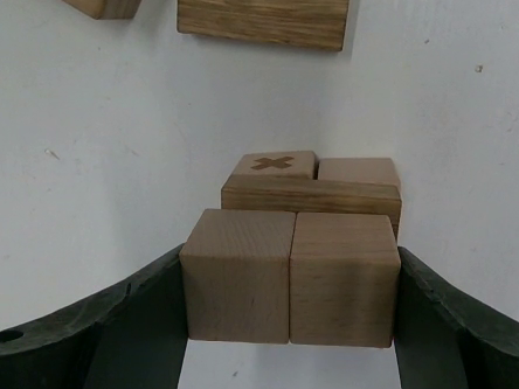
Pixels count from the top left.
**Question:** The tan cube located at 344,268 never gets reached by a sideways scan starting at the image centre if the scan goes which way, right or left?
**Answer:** left

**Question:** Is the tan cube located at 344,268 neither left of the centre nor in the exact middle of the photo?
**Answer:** yes

